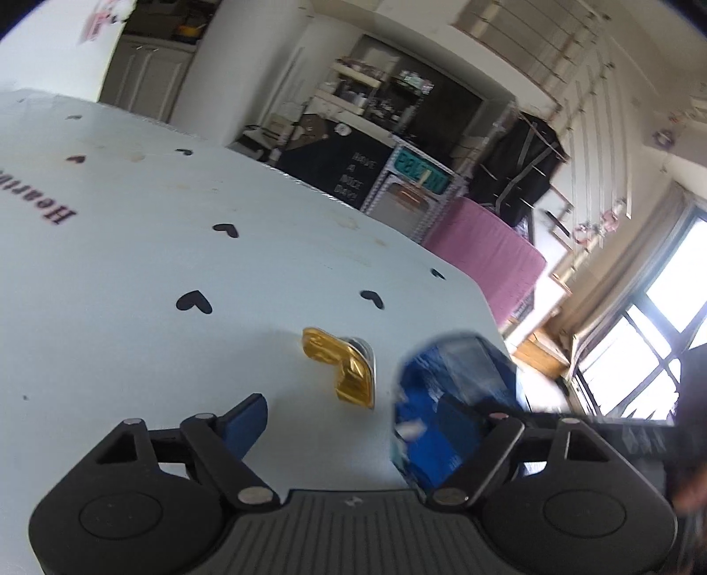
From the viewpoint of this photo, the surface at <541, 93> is 130.9 cm away.
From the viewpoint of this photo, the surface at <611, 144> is 139.0 cm away.
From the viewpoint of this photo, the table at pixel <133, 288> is 18.0 cm away.
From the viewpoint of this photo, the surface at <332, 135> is 172.3 cm away.
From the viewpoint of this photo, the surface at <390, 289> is 35.6 cm away.
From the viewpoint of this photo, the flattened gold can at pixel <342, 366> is 20.7 cm away.
